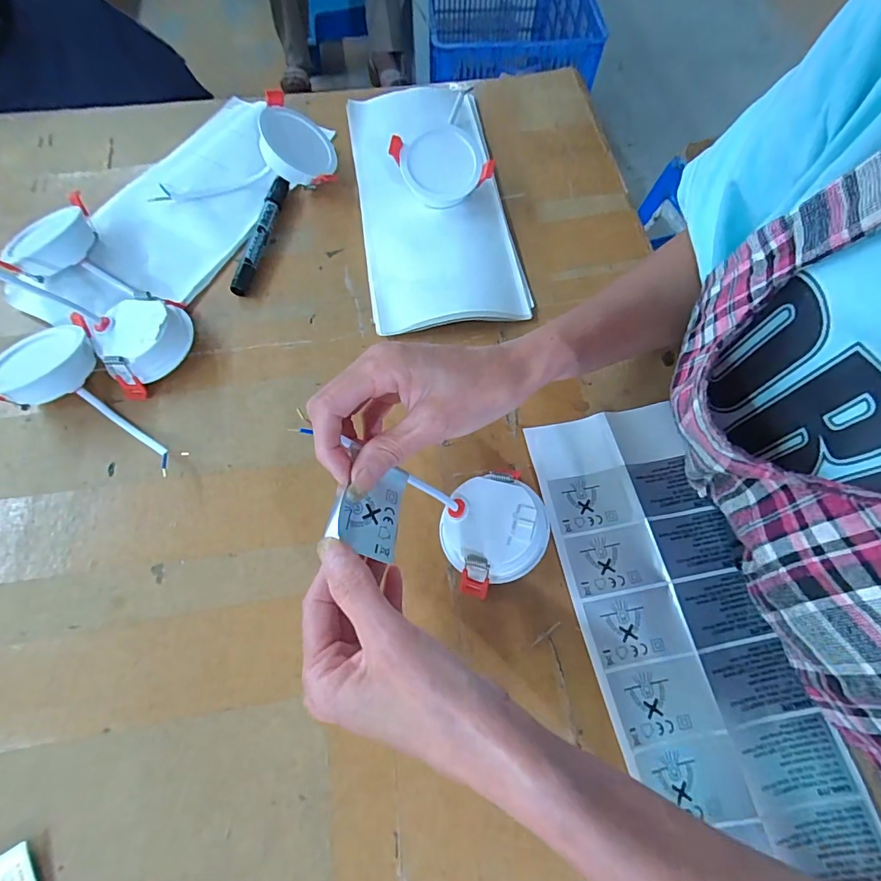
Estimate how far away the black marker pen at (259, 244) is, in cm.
41.8
